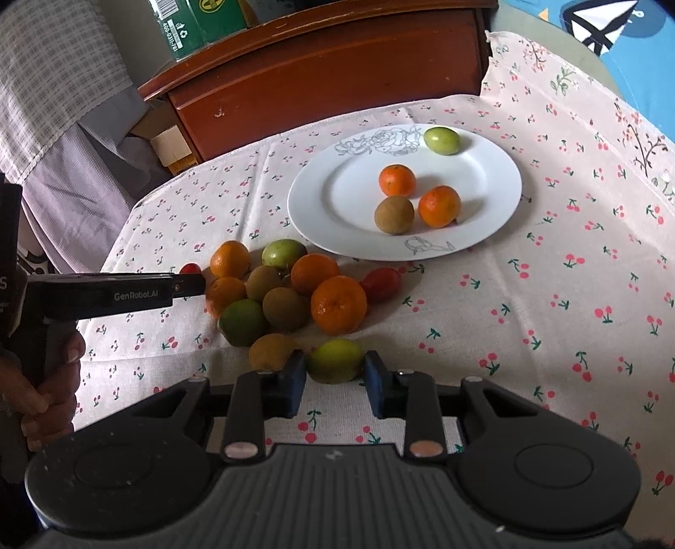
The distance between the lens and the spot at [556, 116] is 8.8 inches.
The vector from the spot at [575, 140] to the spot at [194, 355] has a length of 15.2 inches.
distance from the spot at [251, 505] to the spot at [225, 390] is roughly 2.1 inches
